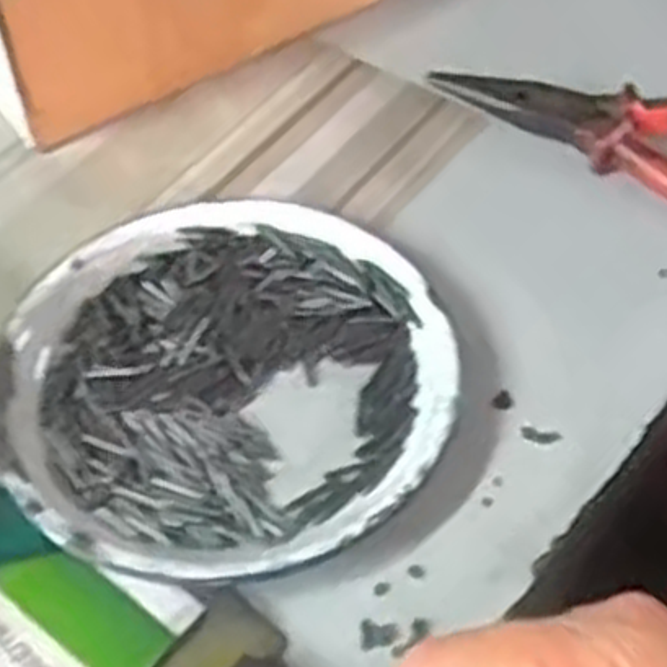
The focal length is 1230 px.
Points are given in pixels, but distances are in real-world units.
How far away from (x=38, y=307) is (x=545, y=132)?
188 millimetres

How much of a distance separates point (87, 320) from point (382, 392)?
96 millimetres

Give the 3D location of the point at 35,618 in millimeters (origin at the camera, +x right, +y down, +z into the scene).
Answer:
(-78, 74, 337)

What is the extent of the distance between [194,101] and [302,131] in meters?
0.052

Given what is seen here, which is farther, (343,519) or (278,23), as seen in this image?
(278,23)

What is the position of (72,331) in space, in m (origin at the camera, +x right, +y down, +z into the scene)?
(-0.081, -0.001, 0.393)

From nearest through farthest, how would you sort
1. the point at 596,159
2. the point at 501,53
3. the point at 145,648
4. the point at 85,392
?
the point at 145,648
the point at 85,392
the point at 596,159
the point at 501,53

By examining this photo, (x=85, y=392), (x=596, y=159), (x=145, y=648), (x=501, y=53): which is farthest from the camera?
(x=501, y=53)

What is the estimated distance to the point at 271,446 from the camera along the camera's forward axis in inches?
14.48

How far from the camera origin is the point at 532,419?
37.5 centimetres

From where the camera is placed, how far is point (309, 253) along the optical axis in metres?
0.408

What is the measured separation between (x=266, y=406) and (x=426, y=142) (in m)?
0.127

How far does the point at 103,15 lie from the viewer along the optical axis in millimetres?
419

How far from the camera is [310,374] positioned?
38.2 centimetres

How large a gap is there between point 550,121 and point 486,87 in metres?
0.032

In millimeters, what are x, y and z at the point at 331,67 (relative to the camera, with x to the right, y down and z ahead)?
(-1, -104, 475)

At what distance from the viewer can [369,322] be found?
0.388 meters

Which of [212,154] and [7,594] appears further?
[212,154]

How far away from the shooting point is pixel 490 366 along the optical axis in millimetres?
386

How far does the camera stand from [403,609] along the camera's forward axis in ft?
1.115

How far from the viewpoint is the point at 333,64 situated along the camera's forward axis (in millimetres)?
476

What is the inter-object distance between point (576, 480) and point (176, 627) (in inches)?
4.67

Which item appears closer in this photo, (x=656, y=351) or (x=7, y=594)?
(x=7, y=594)
